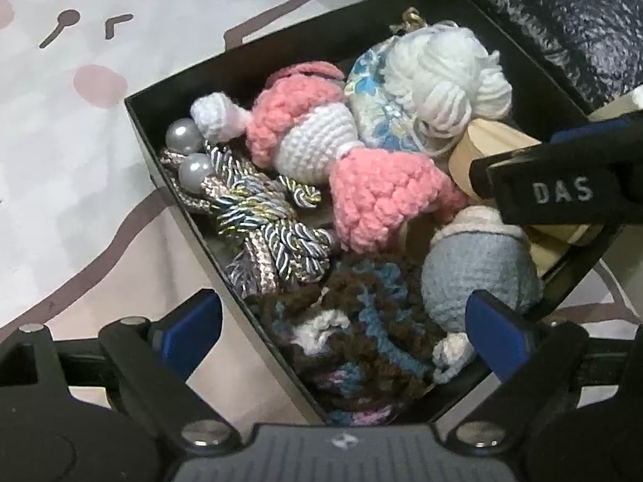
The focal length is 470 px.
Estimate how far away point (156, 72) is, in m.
0.27
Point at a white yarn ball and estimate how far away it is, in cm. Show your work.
Location: (218, 118)
Endpoints: (208, 94), (234, 138)
Apparent size = sqrt((234 - 208)**2 + (138 - 94)**2) = 51 px
True size ~ 2.4 cm
Distance from the camera = focal length * true size / apparent size = 470 * 2.4 / 51 = 22.1 cm
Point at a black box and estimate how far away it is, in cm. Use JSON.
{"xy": [339, 37], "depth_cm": 24.4}
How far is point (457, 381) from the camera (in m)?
0.17
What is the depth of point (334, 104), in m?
0.22
